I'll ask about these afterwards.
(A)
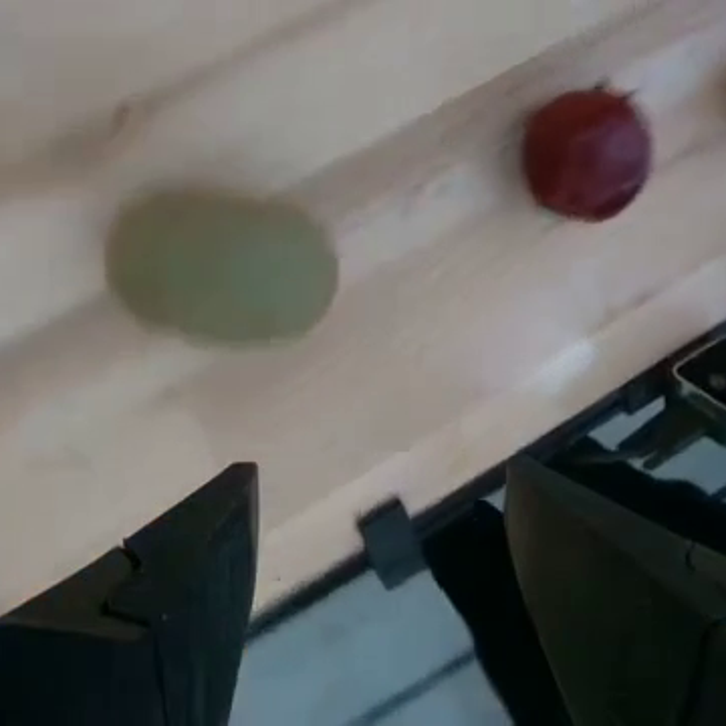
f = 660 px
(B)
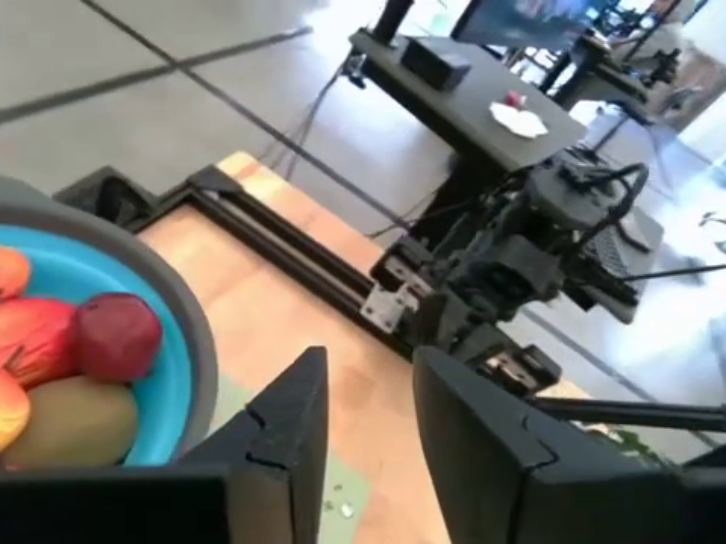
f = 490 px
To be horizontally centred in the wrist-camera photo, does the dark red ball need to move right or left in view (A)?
left
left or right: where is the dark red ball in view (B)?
left
